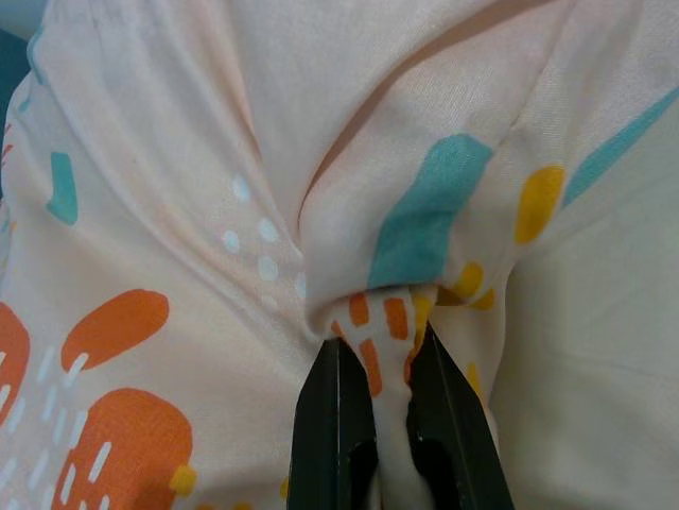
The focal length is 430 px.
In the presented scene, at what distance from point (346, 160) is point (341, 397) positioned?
41 millimetres

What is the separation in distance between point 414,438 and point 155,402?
0.239ft

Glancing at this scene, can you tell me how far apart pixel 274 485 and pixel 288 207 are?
6.7cm

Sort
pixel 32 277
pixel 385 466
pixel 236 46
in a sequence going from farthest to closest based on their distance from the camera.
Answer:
pixel 32 277 > pixel 236 46 > pixel 385 466

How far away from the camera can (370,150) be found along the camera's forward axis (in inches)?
2.95

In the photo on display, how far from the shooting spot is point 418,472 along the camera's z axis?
0.07 meters

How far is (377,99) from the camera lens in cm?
7.3

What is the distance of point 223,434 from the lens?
10.6 cm

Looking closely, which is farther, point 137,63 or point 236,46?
point 137,63

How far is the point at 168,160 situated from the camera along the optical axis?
123 mm

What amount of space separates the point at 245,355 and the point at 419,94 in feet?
0.25

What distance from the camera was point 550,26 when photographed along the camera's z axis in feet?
0.25

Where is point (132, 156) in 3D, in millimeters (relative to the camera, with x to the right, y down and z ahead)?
(-62, -28, 129)

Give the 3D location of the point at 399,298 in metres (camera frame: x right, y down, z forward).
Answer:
(0.011, 0.008, 0.077)

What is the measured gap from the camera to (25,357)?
13.6cm

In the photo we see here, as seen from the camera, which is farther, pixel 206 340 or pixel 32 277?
pixel 32 277

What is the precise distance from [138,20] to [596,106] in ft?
0.41

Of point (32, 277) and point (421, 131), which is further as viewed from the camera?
point (32, 277)

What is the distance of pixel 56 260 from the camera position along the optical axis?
5.59 inches

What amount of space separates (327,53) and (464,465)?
0.235 ft

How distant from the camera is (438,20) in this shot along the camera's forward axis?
0.227 feet

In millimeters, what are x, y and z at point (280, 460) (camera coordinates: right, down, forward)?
(-13, 51, 104)

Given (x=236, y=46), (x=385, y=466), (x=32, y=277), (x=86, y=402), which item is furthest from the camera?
(x=32, y=277)
